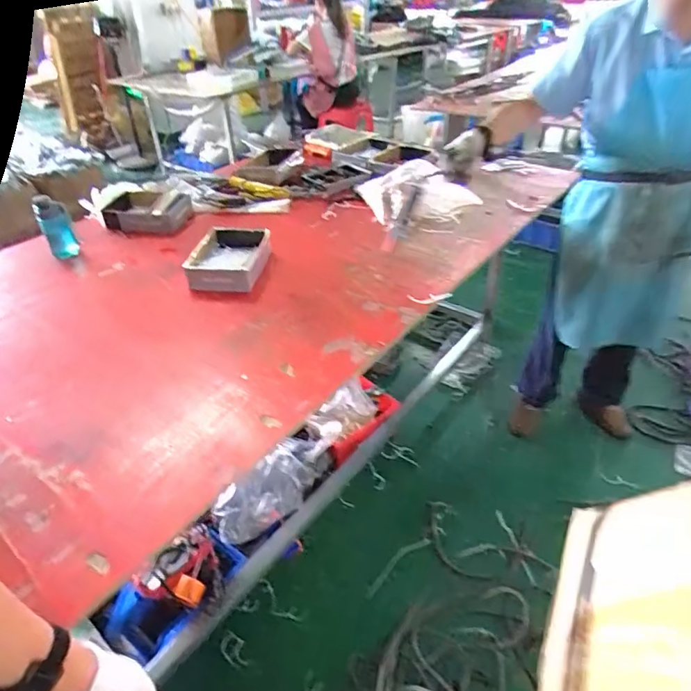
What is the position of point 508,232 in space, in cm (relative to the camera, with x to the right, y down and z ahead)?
(48.6, -33.7, 152.1)

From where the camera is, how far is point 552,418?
6.521 feet

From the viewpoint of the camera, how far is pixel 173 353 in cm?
117.6

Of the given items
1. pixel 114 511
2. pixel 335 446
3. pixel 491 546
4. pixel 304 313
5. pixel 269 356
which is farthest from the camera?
pixel 335 446

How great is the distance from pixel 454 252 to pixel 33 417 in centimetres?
109.4

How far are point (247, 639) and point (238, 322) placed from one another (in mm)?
872

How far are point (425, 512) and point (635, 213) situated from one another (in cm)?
112.1

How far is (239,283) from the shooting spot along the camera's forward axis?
1309mm

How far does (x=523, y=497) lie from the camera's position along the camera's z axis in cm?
176.3

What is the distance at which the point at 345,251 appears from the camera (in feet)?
4.876

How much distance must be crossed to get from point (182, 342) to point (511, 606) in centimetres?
113.3

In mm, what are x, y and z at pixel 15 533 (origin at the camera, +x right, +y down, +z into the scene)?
(-509, 290, 788)

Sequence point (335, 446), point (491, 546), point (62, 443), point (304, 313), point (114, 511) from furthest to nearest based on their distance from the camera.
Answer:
point (335, 446), point (491, 546), point (304, 313), point (62, 443), point (114, 511)

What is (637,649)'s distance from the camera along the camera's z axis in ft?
1.389

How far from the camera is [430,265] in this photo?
142.1 centimetres

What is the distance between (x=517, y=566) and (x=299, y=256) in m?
1.116

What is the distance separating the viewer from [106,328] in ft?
4.110

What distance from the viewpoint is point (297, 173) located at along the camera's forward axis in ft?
6.158

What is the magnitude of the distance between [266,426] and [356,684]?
2.546 feet

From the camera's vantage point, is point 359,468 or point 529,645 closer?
point 529,645

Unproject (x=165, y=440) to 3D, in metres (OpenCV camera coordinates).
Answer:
(-0.327, 0.173, 0.928)

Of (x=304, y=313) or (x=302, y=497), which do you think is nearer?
(x=304, y=313)

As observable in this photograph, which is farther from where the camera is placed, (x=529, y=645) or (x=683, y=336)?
(x=683, y=336)
